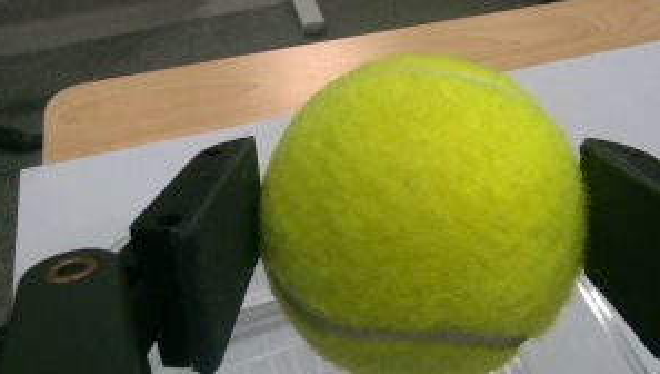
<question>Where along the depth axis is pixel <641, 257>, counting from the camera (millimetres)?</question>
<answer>About 76 millimetres.</answer>
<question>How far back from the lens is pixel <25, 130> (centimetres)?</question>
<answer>About 134.2 centimetres.</answer>
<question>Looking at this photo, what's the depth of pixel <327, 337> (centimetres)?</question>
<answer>About 7.7 centimetres.</answer>
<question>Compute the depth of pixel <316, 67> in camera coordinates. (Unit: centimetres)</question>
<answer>About 39.6 centimetres.</answer>
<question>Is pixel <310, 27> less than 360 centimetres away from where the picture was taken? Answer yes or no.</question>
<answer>Yes.</answer>
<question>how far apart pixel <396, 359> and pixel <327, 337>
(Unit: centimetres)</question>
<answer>About 1.2 centimetres.</answer>
